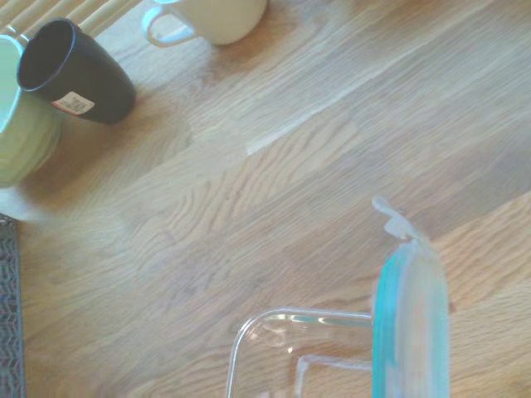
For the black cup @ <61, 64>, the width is three inches.
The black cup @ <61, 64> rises four inches from the table.
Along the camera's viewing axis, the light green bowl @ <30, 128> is twenty-one inches out.
